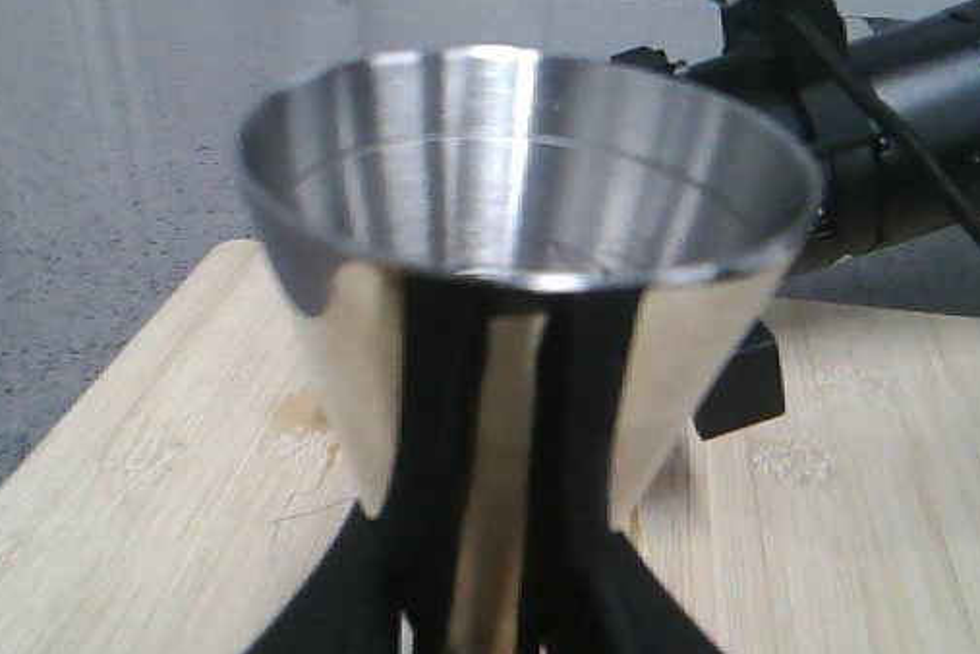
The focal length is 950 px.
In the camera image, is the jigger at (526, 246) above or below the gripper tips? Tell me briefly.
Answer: In the camera image, the jigger at (526, 246) is above the gripper tips.
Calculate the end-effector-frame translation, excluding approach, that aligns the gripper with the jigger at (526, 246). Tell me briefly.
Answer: That's 0.5cm to the right and 4.0cm up.
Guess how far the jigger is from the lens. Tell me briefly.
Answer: Close to 10.3cm.
